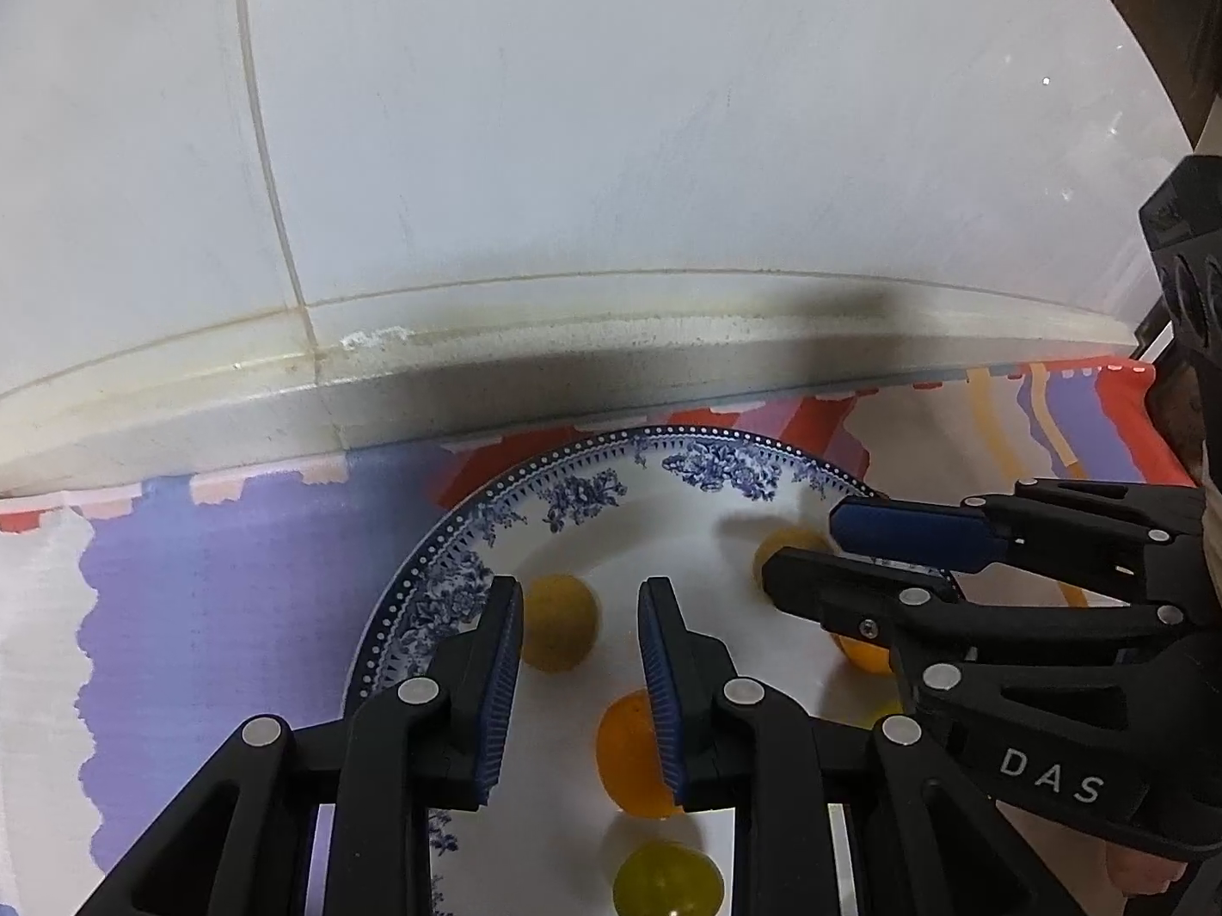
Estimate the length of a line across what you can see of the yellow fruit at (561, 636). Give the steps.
Physical size ~ 2.9 cm
Edge pixels: (560, 673), (563, 575)
Size in pixels = sqrt((563 - 560)**2 + (673 - 575)**2) = 98 px
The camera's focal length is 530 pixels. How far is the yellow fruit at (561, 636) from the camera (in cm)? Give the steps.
Distance from the camera = focal length * physical size / size in pixels = 530 * 2.9 / 98 = 15.7 cm
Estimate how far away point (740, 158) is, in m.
0.132
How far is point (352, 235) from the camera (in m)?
0.124
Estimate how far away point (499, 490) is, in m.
0.167
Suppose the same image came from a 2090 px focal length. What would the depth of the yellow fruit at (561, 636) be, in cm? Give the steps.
Distance from the camera = focal length * physical size / size in pixels = 2090 * 2.9 / 98 = 61.8 cm
